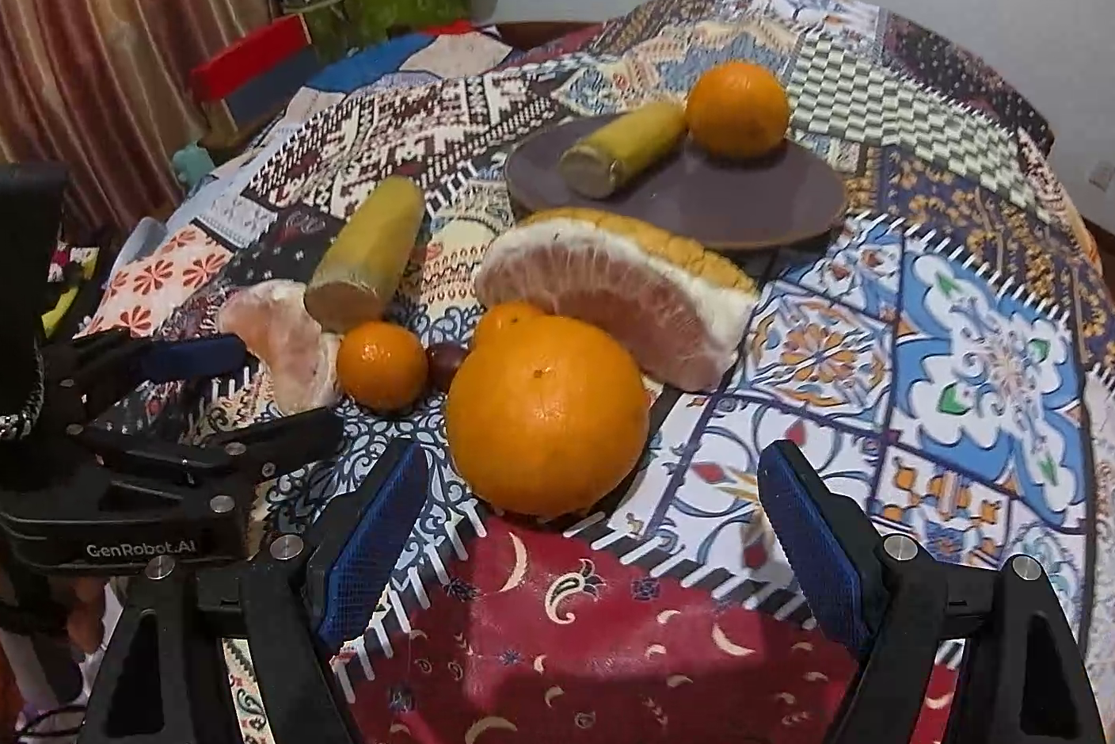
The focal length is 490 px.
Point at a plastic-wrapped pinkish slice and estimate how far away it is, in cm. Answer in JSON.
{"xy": [672, 299], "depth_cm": 17.2}
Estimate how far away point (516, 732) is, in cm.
9.6
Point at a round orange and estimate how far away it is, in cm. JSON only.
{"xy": [382, 360], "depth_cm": 16.9}
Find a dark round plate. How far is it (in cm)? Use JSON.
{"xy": [786, 199], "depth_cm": 24.5}
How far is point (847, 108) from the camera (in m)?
0.345
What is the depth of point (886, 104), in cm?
34.7
